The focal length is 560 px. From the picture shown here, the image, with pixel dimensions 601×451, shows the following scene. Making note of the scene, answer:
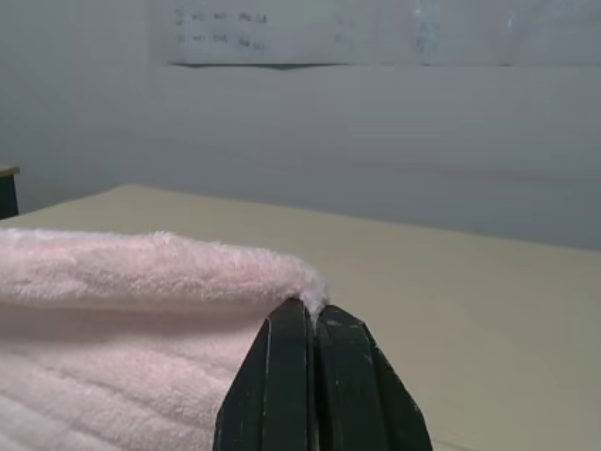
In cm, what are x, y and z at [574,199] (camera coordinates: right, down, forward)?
(57.4, -5.2, 123.6)

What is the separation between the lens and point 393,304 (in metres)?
0.686

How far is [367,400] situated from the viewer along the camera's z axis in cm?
9.0

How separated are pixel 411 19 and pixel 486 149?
1.081 ft

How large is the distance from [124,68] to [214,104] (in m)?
0.312

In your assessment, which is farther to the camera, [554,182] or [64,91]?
[64,91]

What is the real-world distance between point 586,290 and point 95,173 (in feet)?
4.707

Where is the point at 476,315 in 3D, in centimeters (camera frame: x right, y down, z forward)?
(20.5, 10.7, 66.7)

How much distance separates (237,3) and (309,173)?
45.8cm

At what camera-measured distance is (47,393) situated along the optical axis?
159 mm

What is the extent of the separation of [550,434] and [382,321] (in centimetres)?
22.4

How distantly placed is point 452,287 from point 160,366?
64.7 cm

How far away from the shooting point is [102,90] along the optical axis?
64.85 inches

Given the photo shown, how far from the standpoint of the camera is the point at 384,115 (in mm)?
1352

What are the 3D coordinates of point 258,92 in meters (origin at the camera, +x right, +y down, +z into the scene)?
(-0.110, -0.337, 1.462)

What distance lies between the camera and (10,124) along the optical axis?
182.2 cm

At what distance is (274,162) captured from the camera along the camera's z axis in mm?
1491

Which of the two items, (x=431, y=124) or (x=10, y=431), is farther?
(x=431, y=124)

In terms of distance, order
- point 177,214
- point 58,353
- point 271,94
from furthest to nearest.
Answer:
point 271,94 > point 177,214 > point 58,353

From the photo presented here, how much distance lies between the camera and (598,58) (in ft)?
3.824

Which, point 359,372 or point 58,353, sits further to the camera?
point 58,353

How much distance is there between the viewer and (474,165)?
1298mm

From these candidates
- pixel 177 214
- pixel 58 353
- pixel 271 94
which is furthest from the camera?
pixel 271 94
